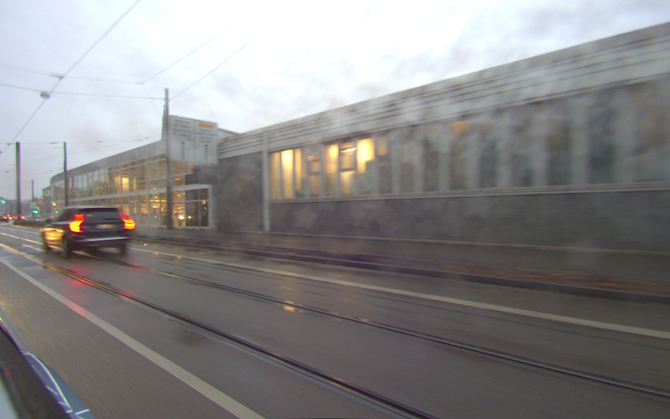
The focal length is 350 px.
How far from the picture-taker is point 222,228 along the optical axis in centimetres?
2263

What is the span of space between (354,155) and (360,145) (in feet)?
1.70

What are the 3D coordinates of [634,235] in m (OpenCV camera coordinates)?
(8.25, 0.71, 9.41)

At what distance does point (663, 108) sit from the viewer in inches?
358

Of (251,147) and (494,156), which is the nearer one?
(494,156)

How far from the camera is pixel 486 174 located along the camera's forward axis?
39.4 ft

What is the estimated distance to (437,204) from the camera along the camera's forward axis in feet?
42.8

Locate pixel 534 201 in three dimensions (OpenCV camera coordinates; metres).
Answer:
(6.46, -0.22, 10.98)

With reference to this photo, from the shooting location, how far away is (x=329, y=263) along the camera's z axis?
9.47m

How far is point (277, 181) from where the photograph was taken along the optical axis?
1931 cm

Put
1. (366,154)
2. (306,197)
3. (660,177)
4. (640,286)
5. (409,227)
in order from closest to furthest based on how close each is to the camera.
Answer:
(640,286)
(660,177)
(409,227)
(366,154)
(306,197)

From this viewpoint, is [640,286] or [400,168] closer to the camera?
[640,286]

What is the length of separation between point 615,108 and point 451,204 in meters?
5.31

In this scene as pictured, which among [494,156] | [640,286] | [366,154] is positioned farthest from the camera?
[366,154]

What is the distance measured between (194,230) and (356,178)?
1469 cm

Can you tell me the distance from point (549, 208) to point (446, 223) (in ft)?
10.8

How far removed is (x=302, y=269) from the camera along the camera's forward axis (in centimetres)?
1773

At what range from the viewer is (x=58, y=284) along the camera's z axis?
742 cm

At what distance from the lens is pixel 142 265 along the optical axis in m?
9.96

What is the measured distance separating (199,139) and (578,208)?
19274 mm

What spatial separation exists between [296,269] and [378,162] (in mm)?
6995

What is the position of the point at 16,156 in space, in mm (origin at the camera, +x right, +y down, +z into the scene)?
(-49555, -8002, 55157)
